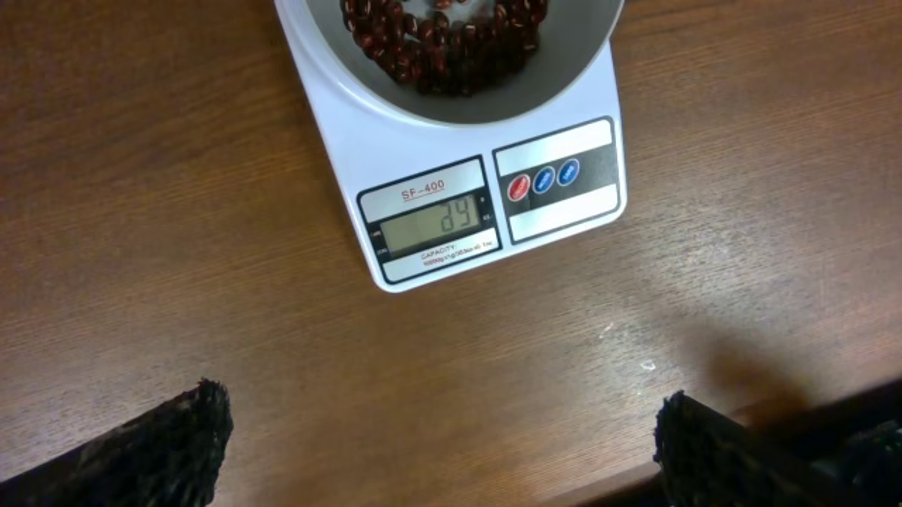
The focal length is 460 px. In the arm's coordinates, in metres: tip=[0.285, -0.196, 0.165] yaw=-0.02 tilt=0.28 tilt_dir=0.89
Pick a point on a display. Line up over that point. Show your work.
Display: pixel (437, 223)
Spot straight below the gripper: (399, 249)
Gap right in the picture ≈ 0.021 m
Gap up in the picture ≈ 0.014 m
Picture right, in the arm's axes = (cos(yaw), sin(yaw)) = (cos(-0.02), sin(-0.02)) = (1.000, -0.020)
Picture up, in the arm's axes = (-sin(yaw), cos(yaw)) = (0.020, 1.000)
Move = gap right · picture right + gap up · picture up = 0.021 · (1.000, -0.020) + 0.014 · (0.020, 1.000) = (0.021, 0.014) m
New position = tip + move = (0.285, -0.196) + (0.021, 0.014) = (0.306, -0.182) m
Length of the move = √(0.021² + 0.014²) = 0.025 m
Lined up already (within 0.02 m)? 0.025 ≥ 0.02, so no
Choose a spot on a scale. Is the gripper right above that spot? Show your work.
Scale: pixel (465, 195)
Spot straight below the gripper: (399, 249)
Gap right in the picture ≈ 0.035 m
Gap up in the picture ≈ 0.029 m
Picture right, in the arm's axes = (cos(yaw), sin(yaw)) = (cos(-0.02), sin(-0.02)) = (1.000, -0.020)
Picture up, in the arm's axes = (-sin(yaw), cos(yaw)) = (0.020, 1.000)
Move = gap right · picture right + gap up · picture up = 0.035 · (1.000, -0.020) + 0.029 · (0.020, 1.000) = (0.036, 0.028) m
New position = tip + move = (0.285, -0.196) + (0.036, 0.028) = (0.321, -0.168) m
Length of the move = √(0.036² + 0.028²) = 0.046 m
Lined up (within 0.02 m)? 0.046 ≥ 0.02, so no
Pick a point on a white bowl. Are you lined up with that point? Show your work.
White bowl: pixel (574, 30)
Spot straight below the gripper: (399, 249)
Gap right in the picture ≈ 0.068 m
Gap up in the picture ≈ 0.101 m
Picture right, in the arm's axes = (cos(yaw), sin(yaw)) = (cos(-0.02), sin(-0.02)) = (1.000, -0.020)
Picture up, in the arm's axes = (-sin(yaw), cos(yaw)) = (0.020, 1.000)
Move = gap right · picture right + gap up · picture up = 0.068 · (1.000, -0.020) + 0.101 · (0.020, 1.000) = (0.070, 0.100) m
New position = tip + move = (0.285, -0.196) + (0.070, 0.100) = (0.355, -0.096) m
Length of the move = √(0.070² + 0.100²) = 0.122 m
Lined up (within 0.02 m)? 0.122 ≥ 0.02, so no
